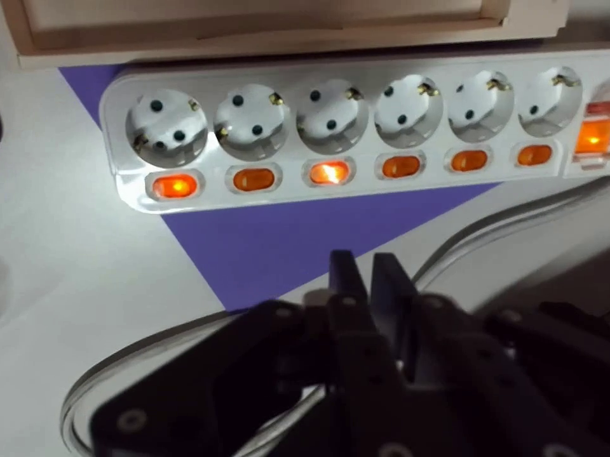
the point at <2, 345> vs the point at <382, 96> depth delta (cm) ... 4.3
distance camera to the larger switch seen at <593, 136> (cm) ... 28.8
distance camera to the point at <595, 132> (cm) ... 28.8
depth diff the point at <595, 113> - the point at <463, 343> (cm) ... 17.4
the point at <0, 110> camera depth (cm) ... 24.0
